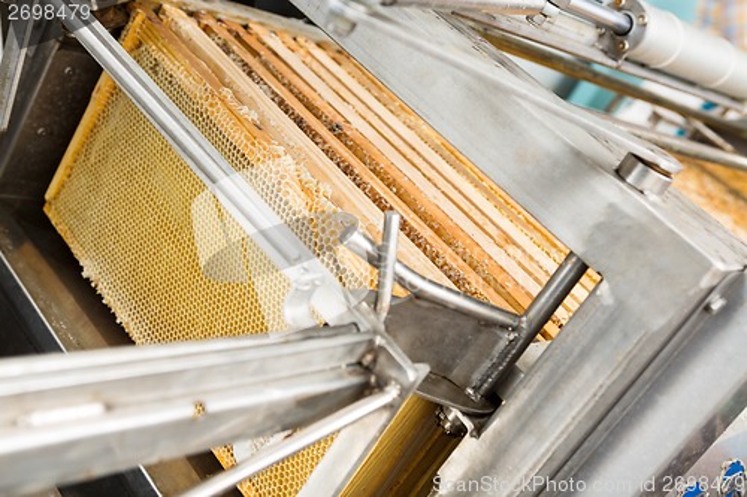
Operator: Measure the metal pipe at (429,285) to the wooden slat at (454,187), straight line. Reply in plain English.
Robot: I get 353 millimetres.
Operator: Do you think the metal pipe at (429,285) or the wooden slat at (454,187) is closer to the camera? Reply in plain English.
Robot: The metal pipe sits closer.
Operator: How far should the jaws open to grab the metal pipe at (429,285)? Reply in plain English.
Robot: 15 millimetres, roughly.
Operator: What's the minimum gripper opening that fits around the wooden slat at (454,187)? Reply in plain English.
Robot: About 23 millimetres across.
